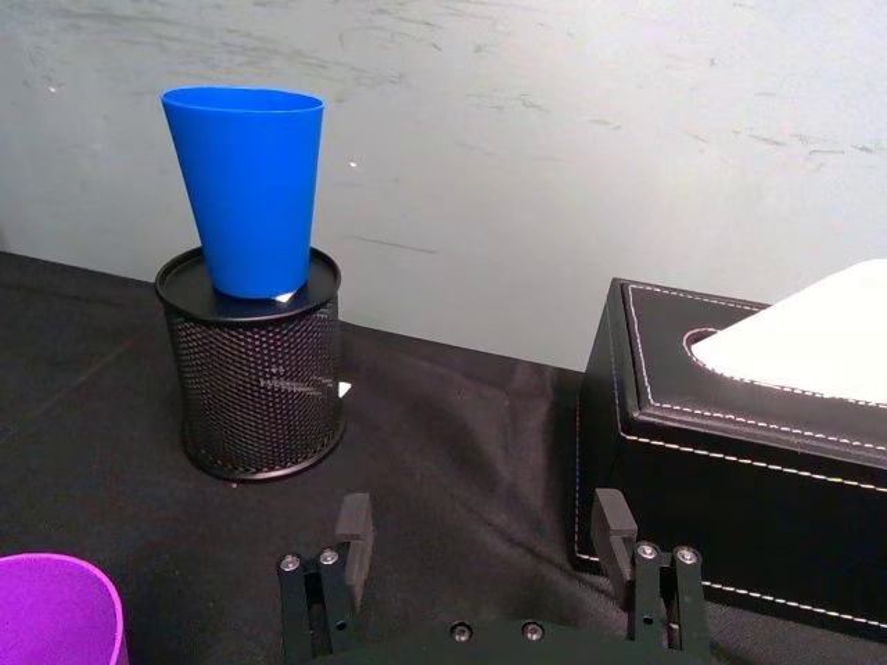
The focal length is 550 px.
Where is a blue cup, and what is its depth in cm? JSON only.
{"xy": [247, 142], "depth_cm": 20.2}
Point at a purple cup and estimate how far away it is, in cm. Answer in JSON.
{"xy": [60, 603], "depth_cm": 15.6}
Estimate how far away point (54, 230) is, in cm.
79.9
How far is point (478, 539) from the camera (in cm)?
26.2
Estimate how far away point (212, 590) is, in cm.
22.7
